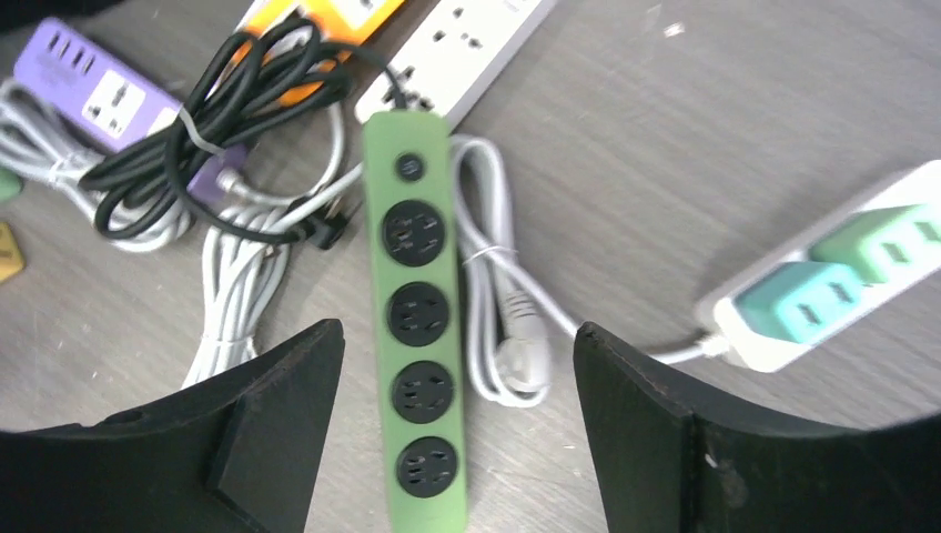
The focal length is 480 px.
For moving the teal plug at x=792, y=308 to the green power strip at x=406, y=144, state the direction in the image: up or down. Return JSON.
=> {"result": "up"}
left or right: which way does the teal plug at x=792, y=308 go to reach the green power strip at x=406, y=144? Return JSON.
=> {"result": "left"}
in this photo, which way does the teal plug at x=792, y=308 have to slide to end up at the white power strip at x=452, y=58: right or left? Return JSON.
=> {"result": "left"}
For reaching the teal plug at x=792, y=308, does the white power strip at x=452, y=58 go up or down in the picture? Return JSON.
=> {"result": "down"}
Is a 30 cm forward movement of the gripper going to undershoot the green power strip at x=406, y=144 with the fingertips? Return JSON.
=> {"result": false}
